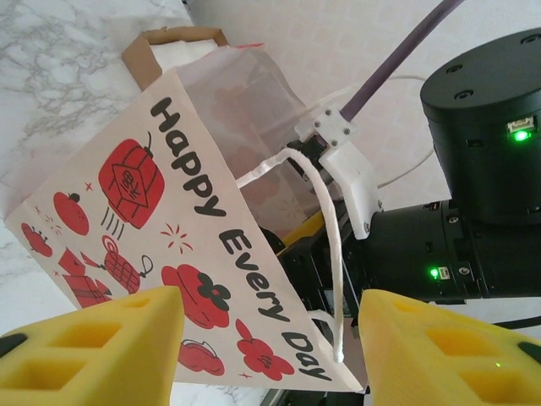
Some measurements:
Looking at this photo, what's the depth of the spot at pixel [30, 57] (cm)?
37.4
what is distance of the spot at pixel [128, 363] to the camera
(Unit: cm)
6.1
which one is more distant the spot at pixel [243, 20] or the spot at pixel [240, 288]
spot at pixel [243, 20]
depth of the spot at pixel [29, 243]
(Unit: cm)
30.1
